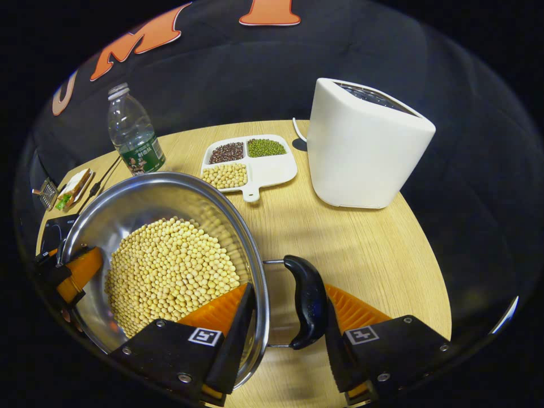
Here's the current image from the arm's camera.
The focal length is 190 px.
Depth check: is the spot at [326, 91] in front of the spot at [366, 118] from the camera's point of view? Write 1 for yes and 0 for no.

0

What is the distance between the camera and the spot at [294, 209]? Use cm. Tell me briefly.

Roughly 22.9 cm from the viewpoint.

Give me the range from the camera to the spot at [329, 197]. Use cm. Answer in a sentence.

It's roughly 20.9 cm from the lens.

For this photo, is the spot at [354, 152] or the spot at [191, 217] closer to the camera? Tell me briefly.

the spot at [354, 152]

